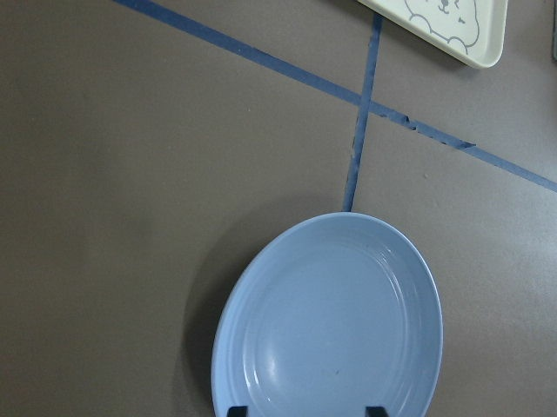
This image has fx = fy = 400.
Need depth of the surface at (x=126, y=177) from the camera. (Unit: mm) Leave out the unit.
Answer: 244
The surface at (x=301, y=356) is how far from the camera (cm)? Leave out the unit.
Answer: 29.4
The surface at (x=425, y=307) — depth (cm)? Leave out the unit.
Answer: 33.8
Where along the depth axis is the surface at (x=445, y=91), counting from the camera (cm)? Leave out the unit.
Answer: 37.5
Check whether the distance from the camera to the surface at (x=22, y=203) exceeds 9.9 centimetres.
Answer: yes
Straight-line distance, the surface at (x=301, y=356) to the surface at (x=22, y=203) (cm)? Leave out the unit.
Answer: 20.5
